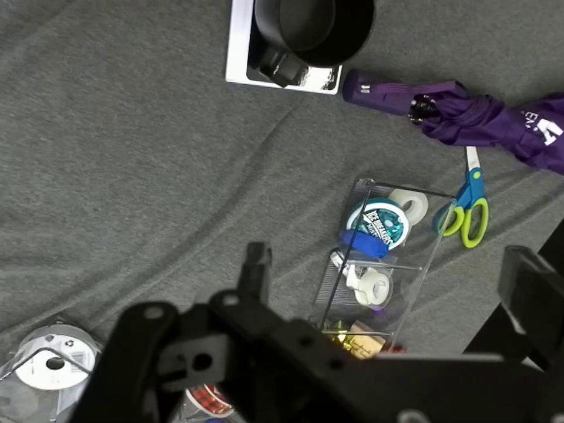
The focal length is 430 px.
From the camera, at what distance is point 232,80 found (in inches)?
17.91

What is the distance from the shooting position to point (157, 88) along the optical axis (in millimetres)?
450

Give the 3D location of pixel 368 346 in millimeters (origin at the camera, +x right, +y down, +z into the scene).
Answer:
(130, 204, 639)

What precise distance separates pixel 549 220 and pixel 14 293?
0.778m

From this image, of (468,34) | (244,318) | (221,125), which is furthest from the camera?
(468,34)

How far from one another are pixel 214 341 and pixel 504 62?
576 millimetres

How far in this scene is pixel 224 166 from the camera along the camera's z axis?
0.502 meters

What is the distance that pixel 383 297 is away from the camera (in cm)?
62.5

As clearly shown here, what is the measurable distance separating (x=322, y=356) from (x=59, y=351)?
53.4cm

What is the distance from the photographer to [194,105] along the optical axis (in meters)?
0.466

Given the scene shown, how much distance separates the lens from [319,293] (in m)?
0.621

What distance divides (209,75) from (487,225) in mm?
484

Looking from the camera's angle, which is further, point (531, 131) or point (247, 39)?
point (531, 131)

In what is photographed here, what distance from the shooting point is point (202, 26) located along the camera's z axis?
0.434 metres

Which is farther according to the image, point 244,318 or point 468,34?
point 468,34

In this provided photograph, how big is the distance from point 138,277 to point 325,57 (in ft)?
1.115

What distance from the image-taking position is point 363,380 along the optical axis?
7.8cm

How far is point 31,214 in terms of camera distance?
472mm

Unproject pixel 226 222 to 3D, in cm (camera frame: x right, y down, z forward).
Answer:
(-6.8, 1.3, 53.5)

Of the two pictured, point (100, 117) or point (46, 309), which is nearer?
point (100, 117)

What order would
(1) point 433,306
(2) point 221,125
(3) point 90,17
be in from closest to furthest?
(3) point 90,17, (2) point 221,125, (1) point 433,306

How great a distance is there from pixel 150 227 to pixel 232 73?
0.657 feet

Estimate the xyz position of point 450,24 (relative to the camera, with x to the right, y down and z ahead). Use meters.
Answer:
(0.201, -0.222, 0.501)
